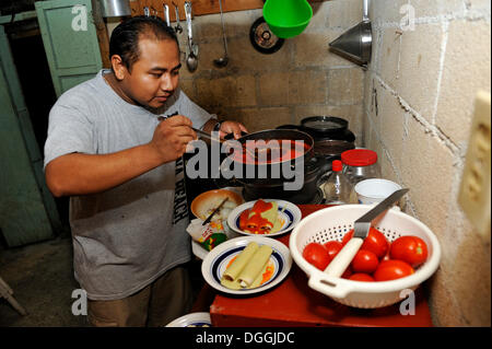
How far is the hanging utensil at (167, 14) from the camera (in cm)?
249.0
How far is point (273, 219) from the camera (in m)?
1.41
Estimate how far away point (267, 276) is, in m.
1.13
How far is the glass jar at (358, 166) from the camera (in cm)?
163.4
